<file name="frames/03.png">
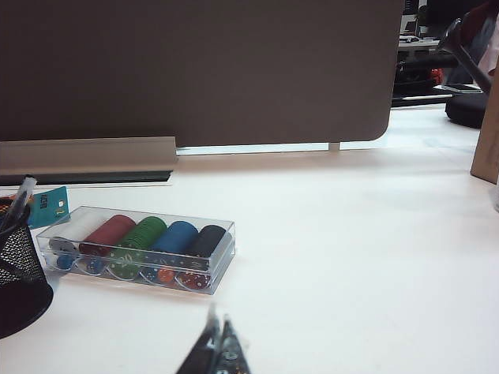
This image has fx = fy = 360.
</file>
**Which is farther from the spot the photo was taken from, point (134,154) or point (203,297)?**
point (134,154)

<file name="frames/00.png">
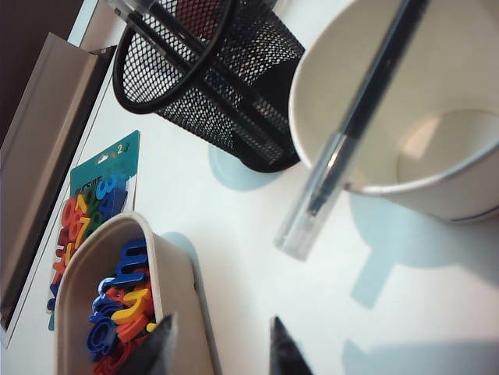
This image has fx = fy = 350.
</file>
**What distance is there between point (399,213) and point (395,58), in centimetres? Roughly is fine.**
10

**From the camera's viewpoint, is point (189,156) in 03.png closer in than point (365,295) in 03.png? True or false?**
False

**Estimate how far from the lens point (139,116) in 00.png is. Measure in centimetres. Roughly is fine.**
37

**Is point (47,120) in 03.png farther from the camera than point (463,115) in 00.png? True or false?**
True

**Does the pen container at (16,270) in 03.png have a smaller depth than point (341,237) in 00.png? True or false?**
False

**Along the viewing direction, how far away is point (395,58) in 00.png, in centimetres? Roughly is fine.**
10

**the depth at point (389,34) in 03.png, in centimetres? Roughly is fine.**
63

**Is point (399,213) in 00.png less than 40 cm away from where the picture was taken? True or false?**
True

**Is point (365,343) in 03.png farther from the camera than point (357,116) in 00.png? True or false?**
True

